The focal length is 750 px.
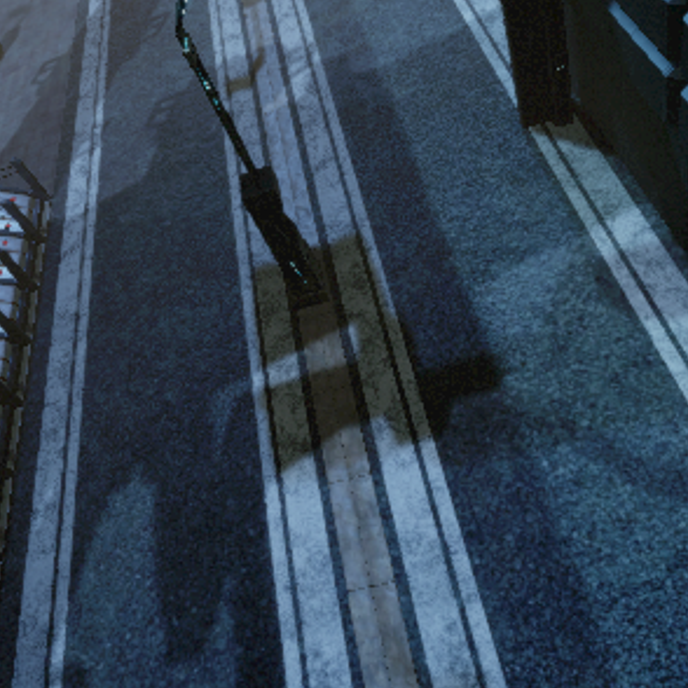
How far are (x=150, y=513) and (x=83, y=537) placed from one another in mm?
1029

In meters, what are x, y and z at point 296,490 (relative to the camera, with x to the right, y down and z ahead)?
(-0.68, 1.77, 10.06)

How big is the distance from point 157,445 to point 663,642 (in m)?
6.24

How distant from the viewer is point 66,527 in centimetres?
1059

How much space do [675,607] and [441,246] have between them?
5.11 metres

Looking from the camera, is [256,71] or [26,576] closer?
[26,576]

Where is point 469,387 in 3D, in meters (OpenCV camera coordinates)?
(1.50, 0.45, 10.18)

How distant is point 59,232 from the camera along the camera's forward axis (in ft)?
45.6

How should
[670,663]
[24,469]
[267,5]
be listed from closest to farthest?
[670,663] → [24,469] → [267,5]

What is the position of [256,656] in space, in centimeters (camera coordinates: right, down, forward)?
(-107, 339, 920)

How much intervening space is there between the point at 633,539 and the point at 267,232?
528 cm

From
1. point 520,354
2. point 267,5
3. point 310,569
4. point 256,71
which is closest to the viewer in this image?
point 310,569

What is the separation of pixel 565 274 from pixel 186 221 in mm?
6354

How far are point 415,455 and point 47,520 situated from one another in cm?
521

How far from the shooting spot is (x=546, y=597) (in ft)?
29.0

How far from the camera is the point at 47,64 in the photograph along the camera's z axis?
1760cm

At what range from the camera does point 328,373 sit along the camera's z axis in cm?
1077

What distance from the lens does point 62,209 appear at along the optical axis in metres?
14.3

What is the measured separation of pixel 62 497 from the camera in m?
10.9

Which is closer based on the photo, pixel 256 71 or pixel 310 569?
pixel 310 569

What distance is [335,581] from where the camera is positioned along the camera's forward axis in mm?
9422

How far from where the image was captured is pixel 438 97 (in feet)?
42.8

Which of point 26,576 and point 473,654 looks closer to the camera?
point 473,654
